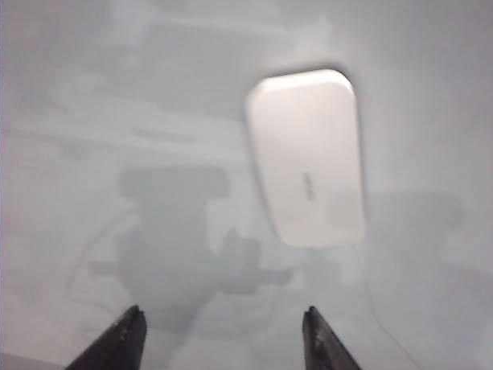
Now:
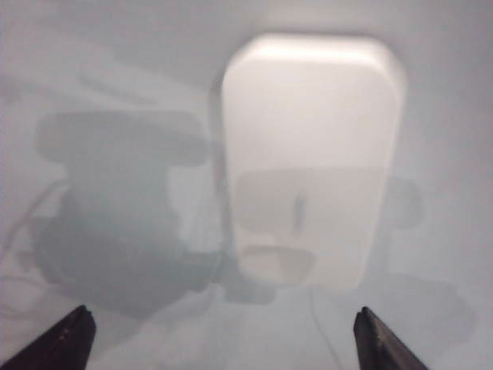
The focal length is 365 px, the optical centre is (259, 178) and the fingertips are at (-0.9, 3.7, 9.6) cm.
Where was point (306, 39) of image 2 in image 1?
[292, 77]
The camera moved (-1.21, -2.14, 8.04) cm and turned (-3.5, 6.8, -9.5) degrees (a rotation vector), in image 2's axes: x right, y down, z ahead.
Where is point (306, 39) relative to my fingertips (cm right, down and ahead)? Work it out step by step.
In image 1: (292, 77)
Lens distortion: small
Without the rotation = (292, 77) rotated by (3.5, -6.8, 9.5) degrees = (267, 57)
Parallax in x = 267 - 306 = -39 px
Pixels from centre = 267 - 259 = 8 px
Depth = (focal length * move right - pixels from centre * move ahead) / parallax = (365 * (-1.21) - 8 * 8.04) / (-39) = (-441.65 - 64.32) / (-39) = -505.97 / (-39) = 13.0 cm
Right of the camera = (x - centre x) * depth / focal length = (306 - 259) * 13.0 / 365 = 1.7 cm
Down from the camera = (y - centre y) * depth / focal length = (39 - 178) * 13.0 / 365 = -5.0 cm
Offset = (right, down, depth) - fingertips = (1.7, -5.0, 13.0) - (-0.9, 3.7, 9.6) = (2.6, -8.7, 3.4) cm
Would the fingertips close on that exact spot? no
